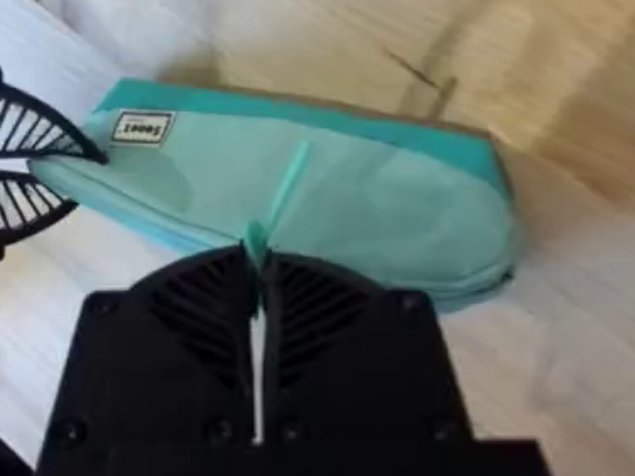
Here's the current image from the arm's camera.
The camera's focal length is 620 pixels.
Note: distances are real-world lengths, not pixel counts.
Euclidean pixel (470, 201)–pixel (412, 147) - 3.7 cm
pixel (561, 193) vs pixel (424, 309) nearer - Pixel (424, 309)
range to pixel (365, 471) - 10.3 cm
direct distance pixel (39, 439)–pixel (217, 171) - 35.6 cm
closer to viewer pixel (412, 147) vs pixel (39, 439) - Pixel (412, 147)
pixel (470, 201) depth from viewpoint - 24.9 cm
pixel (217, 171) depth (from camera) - 27.2 cm
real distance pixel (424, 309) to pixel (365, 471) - 5.2 cm
